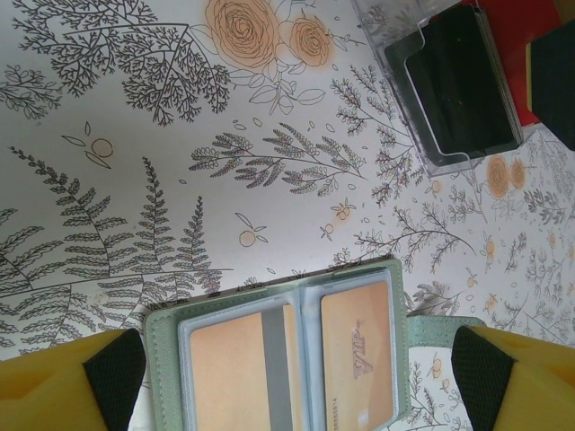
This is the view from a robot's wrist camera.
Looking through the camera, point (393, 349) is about 0.220 metres away.
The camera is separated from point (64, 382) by 0.064 metres.
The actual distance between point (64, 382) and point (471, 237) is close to 0.294 metres.
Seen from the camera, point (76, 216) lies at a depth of 0.131 metres.
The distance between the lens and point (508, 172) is 0.327 metres.
